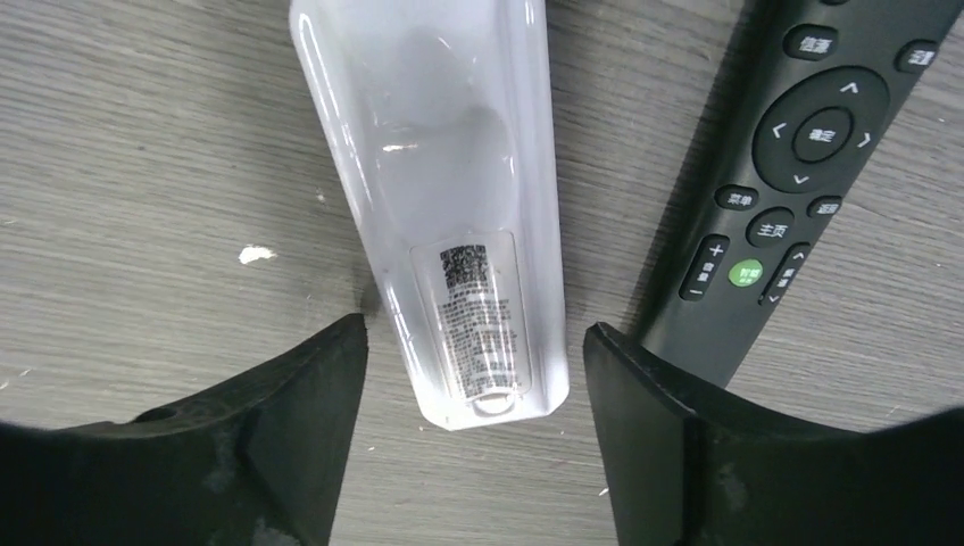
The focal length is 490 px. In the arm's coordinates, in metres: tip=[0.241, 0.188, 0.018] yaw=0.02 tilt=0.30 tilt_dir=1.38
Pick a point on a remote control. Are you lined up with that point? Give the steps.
Remote control: at (797, 147)
Going straight down, the gripper lands at: (474, 330)
Error right in the picture ~ 0.076 m
Error up in the picture ~ 0.057 m
Picture right, in the arm's axes = (cos(yaw), sin(yaw)) = (cos(0.02), sin(0.02)) = (1.000, 0.020)
Picture up, in the arm's axes = (-sin(yaw), cos(yaw)) = (-0.020, 1.000)
Move = error right * picture right + error up * picture up = 0.076 * (1.000, 0.020) + 0.057 * (-0.020, 1.000) = (0.075, 0.059) m
New position = tip + move = (0.241, 0.188) + (0.075, 0.059) = (0.316, 0.247) m
Distance to move = sqrt(0.075**2 + 0.059**2) = 0.095 m
Lined up (within 0.02 m)? 0.095 >= 0.02, so no
